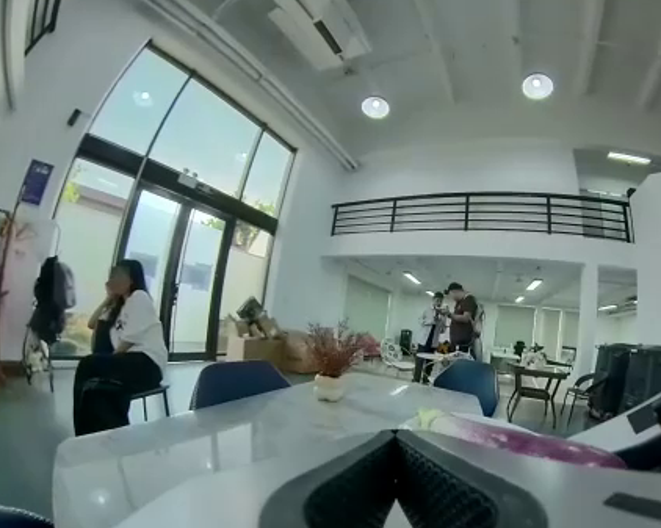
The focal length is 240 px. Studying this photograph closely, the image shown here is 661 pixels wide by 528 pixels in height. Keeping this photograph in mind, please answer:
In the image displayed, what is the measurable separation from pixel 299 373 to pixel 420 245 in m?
3.103

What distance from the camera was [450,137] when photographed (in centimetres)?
443.2

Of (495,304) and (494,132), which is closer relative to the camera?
(494,132)

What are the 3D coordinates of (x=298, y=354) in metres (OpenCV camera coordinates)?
(-0.560, 1.439, 3.708)

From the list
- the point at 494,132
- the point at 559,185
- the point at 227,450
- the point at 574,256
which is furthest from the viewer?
the point at 494,132

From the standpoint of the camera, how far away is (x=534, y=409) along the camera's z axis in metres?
2.010

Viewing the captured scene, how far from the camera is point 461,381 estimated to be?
3.909ft

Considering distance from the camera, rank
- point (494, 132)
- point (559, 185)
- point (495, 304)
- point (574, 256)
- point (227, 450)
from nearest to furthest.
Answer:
point (227, 450) → point (574, 256) → point (559, 185) → point (494, 132) → point (495, 304)

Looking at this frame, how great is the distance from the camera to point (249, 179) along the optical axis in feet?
14.842

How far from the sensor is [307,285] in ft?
16.650

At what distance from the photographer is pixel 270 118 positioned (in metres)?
4.504

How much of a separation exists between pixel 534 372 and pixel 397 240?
326.5cm

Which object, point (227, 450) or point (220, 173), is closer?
point (227, 450)

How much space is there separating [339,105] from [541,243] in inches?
191.04

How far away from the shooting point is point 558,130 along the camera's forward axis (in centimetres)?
315.8

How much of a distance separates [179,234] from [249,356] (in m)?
2.091

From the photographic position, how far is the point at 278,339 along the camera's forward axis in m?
3.770

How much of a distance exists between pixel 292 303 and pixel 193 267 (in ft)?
6.168

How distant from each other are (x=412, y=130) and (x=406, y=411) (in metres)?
5.722

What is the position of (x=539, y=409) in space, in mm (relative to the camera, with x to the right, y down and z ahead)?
(2762, 1885, 1982)

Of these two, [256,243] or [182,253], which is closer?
[182,253]

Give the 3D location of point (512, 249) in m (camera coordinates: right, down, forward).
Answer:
(2.909, -0.364, 3.187)

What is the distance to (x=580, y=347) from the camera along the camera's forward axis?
7.260 feet
